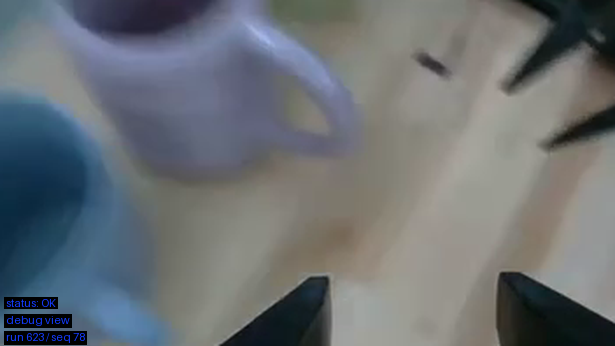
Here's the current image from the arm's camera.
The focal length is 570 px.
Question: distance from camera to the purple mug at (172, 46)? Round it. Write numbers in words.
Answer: Twenty-one centimetres

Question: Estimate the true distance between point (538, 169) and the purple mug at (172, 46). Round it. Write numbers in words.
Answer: Thirty-six centimetres

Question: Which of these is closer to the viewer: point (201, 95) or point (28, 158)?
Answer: Point (201, 95)

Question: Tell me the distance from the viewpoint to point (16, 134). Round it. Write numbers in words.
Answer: Thirty-two centimetres

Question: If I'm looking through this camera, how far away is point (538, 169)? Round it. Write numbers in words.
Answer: Forty-seven centimetres

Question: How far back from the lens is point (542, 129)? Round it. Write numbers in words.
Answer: Forty-eight centimetres

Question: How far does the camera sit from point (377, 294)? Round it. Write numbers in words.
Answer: Forty-two centimetres

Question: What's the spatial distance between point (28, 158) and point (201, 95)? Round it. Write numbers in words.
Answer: Fifteen centimetres

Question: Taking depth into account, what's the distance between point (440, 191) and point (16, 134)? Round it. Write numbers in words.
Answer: Thirty centimetres

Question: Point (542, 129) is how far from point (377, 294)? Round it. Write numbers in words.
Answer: Twenty-one centimetres

